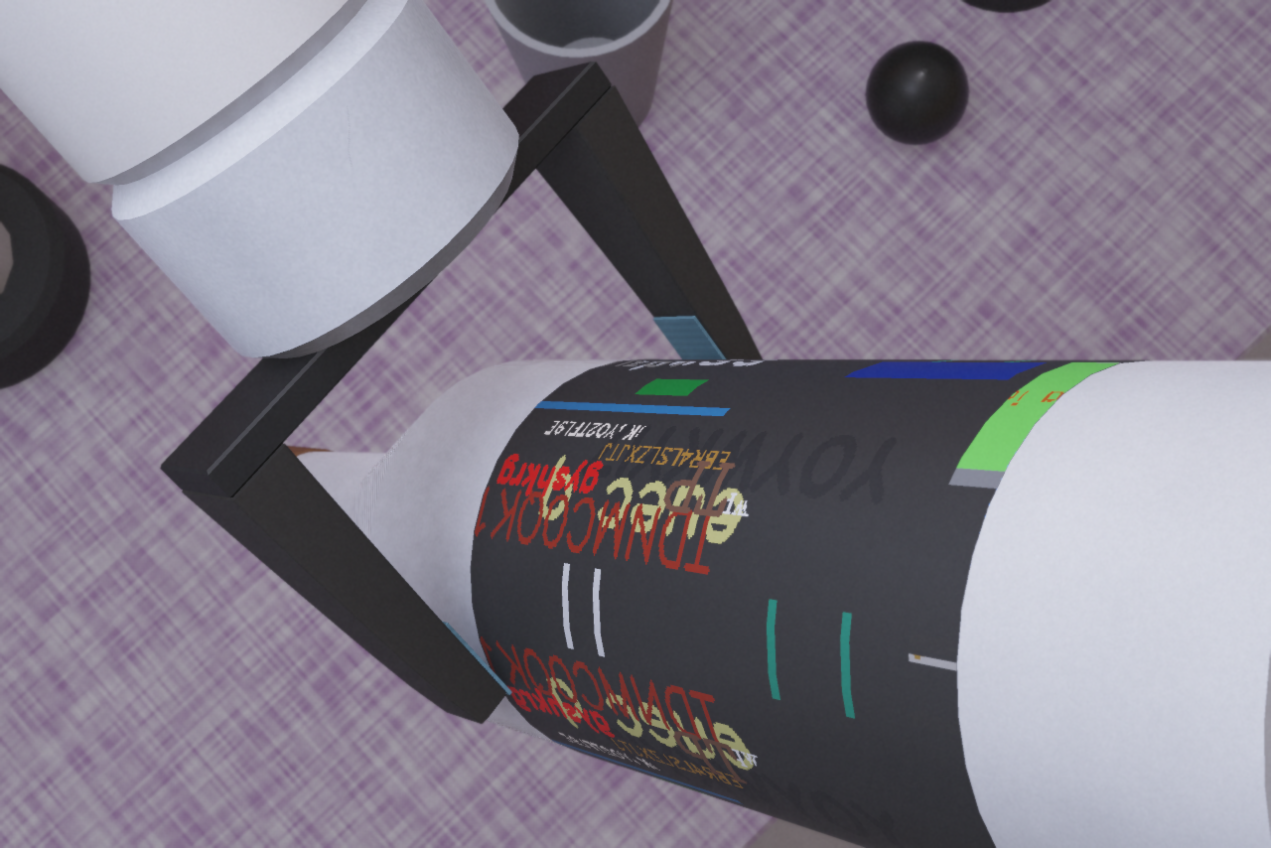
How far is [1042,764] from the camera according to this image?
0.184 meters

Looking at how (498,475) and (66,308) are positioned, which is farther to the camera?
(66,308)

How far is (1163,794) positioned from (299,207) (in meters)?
0.141

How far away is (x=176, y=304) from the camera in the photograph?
0.623 metres

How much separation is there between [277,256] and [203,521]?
39.3 cm

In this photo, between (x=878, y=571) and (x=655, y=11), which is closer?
(x=878, y=571)

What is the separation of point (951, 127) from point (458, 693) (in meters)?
0.401

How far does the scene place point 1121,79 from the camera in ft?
2.072

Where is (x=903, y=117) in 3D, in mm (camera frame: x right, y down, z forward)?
(102, -116, 598)

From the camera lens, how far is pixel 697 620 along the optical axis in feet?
0.754

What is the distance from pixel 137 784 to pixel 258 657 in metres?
0.063

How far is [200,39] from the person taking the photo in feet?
0.714

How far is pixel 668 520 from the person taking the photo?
0.782 ft

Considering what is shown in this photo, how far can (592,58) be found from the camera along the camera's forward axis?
0.532m

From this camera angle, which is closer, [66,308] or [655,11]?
[655,11]

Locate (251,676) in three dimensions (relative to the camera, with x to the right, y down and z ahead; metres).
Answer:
(-0.144, 0.095, 0.591)

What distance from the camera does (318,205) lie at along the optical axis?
9.06 inches
